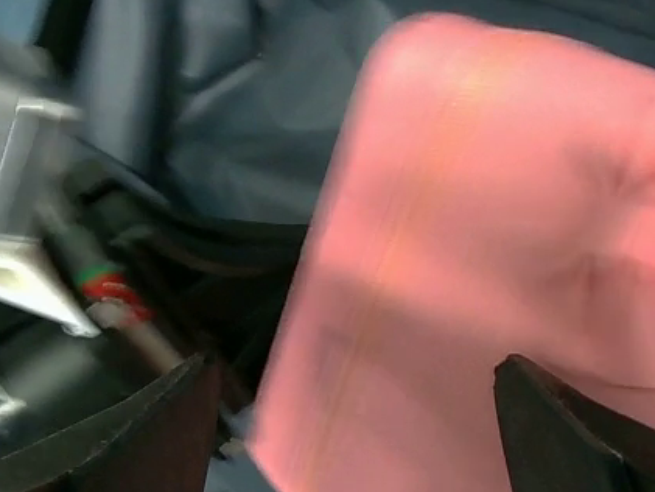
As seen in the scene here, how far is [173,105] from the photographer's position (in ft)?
1.286

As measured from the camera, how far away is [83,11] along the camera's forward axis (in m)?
0.345

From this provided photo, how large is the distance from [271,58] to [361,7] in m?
0.069

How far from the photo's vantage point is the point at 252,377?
0.237 metres

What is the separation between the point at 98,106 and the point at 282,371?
233 mm

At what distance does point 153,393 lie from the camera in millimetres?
116

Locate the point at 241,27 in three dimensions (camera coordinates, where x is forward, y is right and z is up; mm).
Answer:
(375, -50, 130)

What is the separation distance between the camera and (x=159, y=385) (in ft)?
0.398

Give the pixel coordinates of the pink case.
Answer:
(528, 302)

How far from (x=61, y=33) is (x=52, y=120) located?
222mm

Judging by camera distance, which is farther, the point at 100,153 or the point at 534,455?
the point at 100,153

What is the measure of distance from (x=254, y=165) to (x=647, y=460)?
327mm

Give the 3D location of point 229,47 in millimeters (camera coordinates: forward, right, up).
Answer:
(383, -59, 120)

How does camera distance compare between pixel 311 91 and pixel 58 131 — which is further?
pixel 311 91

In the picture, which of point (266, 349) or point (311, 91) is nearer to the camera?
point (266, 349)

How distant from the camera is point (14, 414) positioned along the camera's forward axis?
18.3cm

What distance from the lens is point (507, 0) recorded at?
29.2 centimetres

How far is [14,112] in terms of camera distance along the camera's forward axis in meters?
0.143
